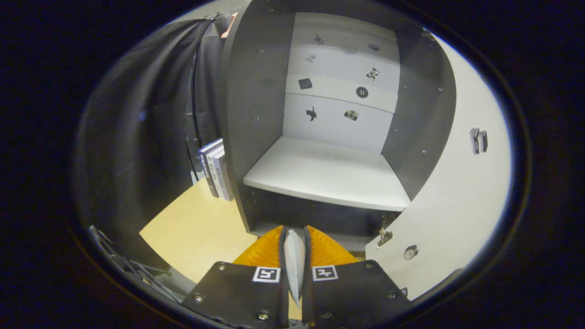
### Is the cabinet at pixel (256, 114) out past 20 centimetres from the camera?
Yes

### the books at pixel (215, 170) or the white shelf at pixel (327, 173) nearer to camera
The white shelf

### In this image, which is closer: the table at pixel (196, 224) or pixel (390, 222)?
Pixel (390, 222)

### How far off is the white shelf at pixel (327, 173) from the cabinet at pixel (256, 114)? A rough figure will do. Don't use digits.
Twenty centimetres

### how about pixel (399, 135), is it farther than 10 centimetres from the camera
Yes

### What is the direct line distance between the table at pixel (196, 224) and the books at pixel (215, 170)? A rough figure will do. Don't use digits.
Twenty-seven centimetres

